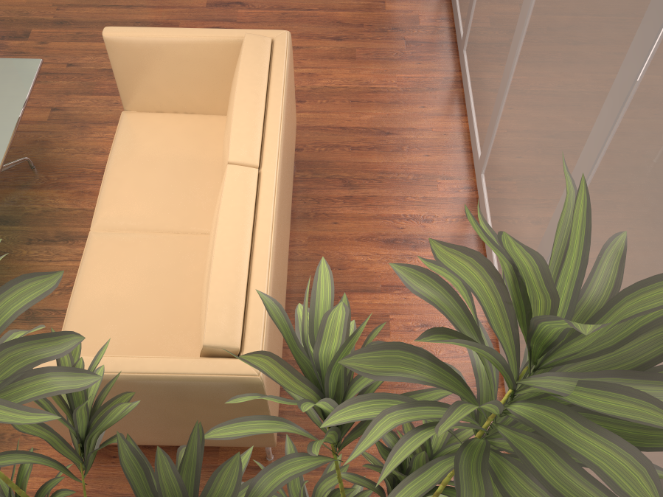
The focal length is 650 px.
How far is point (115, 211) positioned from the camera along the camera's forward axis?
2930mm

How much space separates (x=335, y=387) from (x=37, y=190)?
2678mm

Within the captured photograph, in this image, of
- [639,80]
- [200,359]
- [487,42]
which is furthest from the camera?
[487,42]

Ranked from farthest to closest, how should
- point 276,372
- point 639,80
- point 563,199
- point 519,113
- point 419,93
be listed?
point 419,93, point 519,113, point 563,199, point 639,80, point 276,372

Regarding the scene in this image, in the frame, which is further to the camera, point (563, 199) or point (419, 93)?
point (419, 93)

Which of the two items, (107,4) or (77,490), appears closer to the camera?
(77,490)

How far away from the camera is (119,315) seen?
102 inches

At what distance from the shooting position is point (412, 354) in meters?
1.08

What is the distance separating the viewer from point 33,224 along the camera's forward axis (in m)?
3.42

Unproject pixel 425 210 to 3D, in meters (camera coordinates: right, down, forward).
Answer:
(0.50, -0.20, 3.49)

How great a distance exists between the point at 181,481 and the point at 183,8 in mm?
3963

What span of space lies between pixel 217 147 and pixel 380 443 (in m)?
1.96

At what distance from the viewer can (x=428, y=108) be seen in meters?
3.97

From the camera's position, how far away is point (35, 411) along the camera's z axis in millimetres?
1120

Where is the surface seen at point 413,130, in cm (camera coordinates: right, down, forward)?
(48, -68, 385)

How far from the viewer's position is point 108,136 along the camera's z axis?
380 centimetres

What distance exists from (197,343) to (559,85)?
164 centimetres

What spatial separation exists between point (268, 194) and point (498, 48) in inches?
58.4

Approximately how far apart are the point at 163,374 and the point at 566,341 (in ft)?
4.60

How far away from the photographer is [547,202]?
2399 millimetres

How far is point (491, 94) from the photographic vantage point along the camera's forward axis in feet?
11.0

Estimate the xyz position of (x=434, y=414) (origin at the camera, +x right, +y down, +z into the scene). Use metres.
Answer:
(0.18, 0.29, 1.12)

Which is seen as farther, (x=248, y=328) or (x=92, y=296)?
(x=92, y=296)
